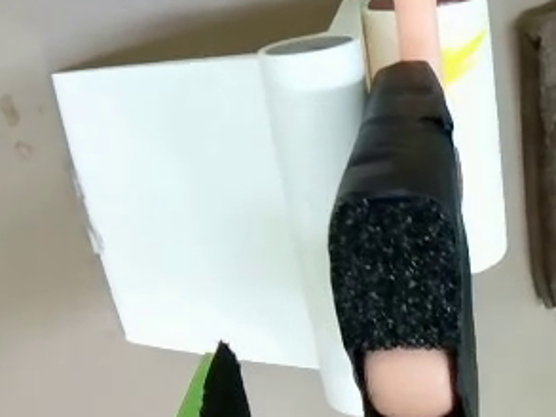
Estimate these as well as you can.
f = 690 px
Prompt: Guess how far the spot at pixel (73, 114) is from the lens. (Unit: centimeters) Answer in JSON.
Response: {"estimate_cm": 22}

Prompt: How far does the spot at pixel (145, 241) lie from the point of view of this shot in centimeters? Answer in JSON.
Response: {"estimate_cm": 23}

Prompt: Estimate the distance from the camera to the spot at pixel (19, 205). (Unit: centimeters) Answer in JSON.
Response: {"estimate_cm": 23}

